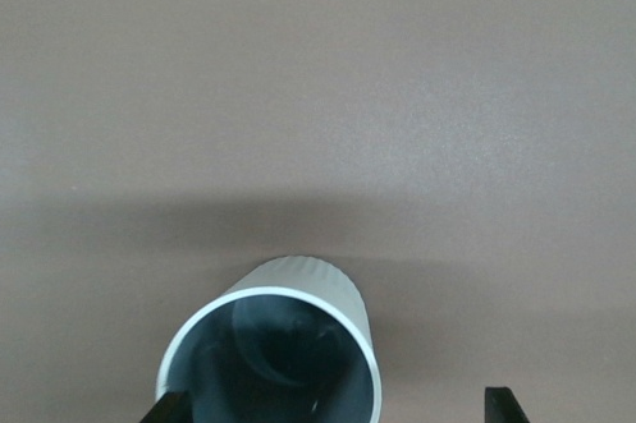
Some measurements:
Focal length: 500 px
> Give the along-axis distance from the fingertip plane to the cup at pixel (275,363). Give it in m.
0.090 m
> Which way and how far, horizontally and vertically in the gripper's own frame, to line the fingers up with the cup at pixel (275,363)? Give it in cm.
Left by 3.8 cm; down by 2.6 cm
